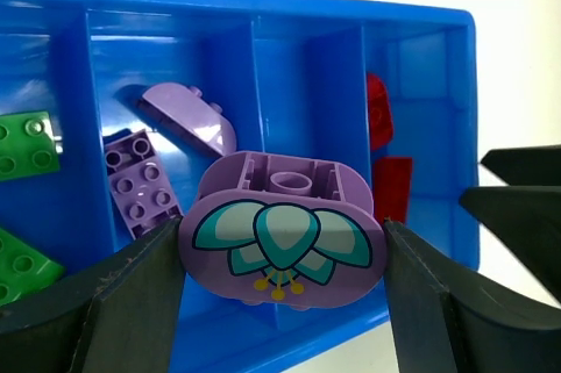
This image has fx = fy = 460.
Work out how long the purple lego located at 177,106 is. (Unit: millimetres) roughly 56 mm
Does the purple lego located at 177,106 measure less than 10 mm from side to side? no
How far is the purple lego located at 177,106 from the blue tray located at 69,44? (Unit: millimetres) roughly 59 mm
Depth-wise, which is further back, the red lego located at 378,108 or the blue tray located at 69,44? the red lego
